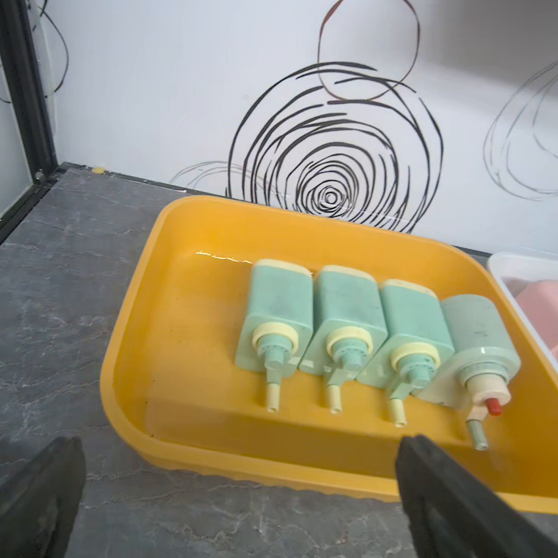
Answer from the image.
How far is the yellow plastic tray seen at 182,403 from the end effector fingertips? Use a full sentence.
The separation between the fingertips and the yellow plastic tray seen at 182,403 measures 200 millimetres.
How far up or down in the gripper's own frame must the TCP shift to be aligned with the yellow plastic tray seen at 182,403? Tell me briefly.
Shift 139 millimetres down.
